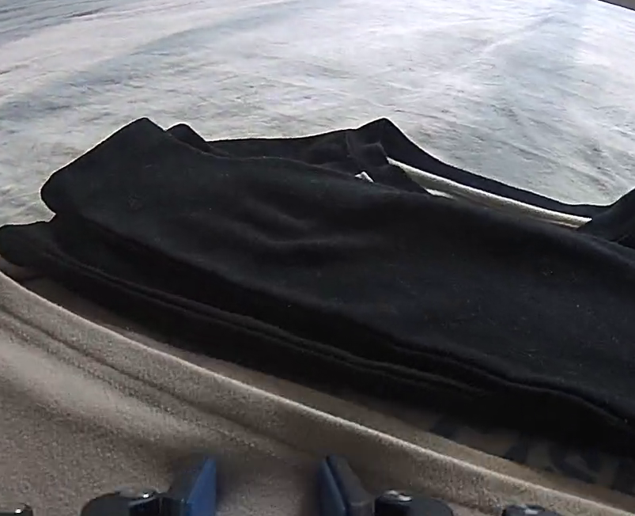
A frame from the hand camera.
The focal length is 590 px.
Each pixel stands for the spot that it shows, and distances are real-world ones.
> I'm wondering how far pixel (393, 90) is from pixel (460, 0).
About 0.516 m
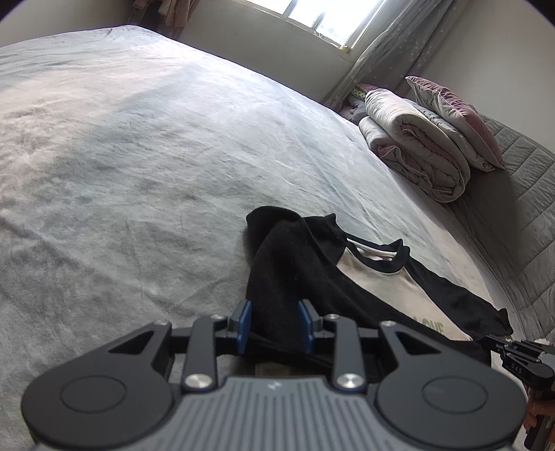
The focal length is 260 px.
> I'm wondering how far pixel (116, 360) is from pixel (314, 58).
About 2.588 m
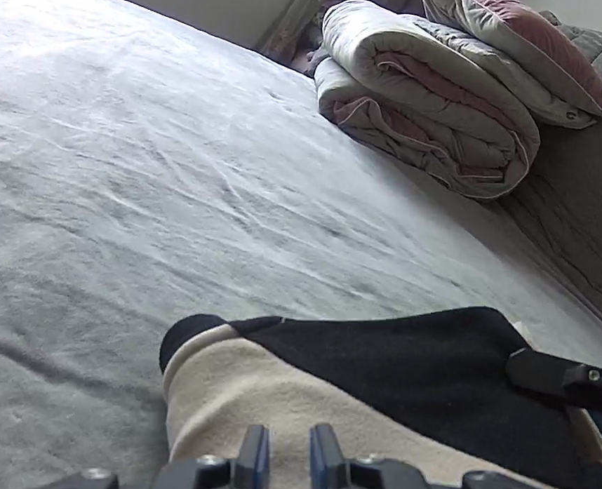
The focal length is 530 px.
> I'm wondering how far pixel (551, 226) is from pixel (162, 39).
About 0.957 m
